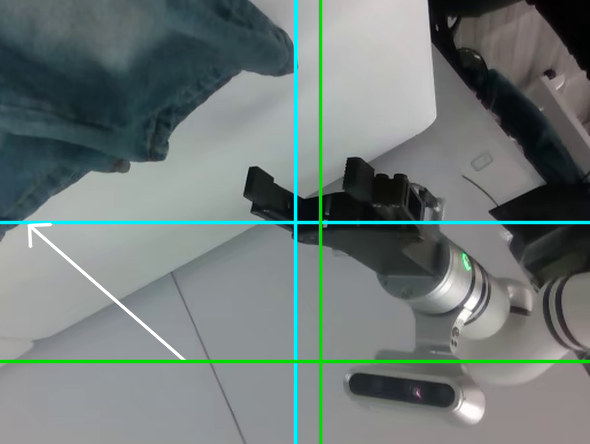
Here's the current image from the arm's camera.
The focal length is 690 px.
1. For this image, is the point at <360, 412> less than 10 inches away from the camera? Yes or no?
No.
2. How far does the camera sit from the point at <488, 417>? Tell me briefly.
Somewhere near 31.0 inches.
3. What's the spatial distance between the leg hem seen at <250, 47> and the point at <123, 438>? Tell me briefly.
approx 23.1 inches
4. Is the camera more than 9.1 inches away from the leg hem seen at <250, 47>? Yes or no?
Yes.
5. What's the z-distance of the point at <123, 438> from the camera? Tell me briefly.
34.3 inches, roughly.
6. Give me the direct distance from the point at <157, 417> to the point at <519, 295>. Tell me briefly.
approx 19.2 inches
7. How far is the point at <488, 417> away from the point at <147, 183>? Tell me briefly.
17.9 inches
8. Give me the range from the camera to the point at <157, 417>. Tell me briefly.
I'd say 34.3 inches.
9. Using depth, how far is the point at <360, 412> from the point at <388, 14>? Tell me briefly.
Estimated: 17.9 inches.
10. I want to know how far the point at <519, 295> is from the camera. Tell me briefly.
23.8 inches.
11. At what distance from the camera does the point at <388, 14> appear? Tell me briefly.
I'd say 23.4 inches.
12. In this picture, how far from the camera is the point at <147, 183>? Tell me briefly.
25.9 inches or so.
